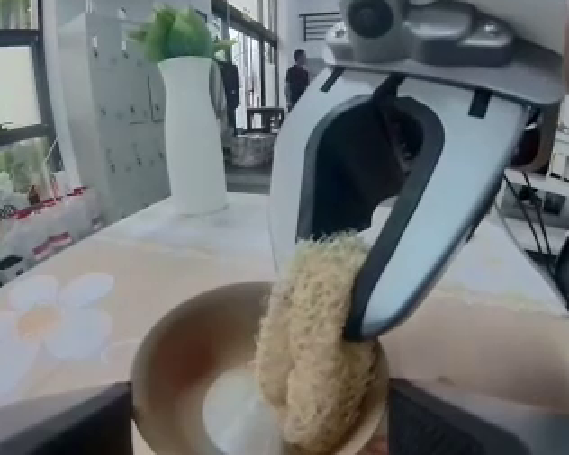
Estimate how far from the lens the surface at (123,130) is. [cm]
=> 200.2
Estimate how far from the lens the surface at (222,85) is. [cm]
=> 335.0
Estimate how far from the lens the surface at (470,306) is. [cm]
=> 21.1
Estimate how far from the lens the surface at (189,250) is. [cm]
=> 30.7
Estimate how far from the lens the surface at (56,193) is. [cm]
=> 191.0
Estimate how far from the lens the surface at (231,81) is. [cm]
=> 347.2
